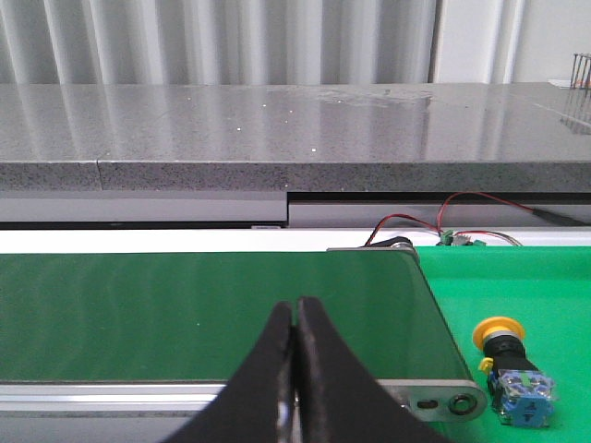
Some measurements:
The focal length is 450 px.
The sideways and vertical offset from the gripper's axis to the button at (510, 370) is 14.8 centimeters to the right and 14.7 centimeters down.
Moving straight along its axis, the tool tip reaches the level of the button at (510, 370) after 16.5 centimeters.
